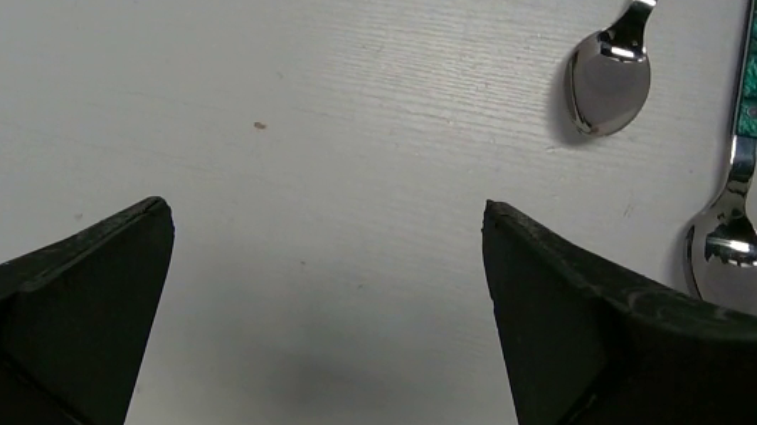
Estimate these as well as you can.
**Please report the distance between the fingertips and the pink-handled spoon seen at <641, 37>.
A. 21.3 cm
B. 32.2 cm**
A.

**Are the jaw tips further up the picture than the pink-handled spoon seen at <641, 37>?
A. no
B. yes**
A.

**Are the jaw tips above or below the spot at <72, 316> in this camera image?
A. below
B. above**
B.

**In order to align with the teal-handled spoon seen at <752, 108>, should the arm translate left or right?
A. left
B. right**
B.

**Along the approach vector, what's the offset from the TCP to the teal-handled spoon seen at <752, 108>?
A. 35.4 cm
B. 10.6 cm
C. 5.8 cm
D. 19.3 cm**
B.

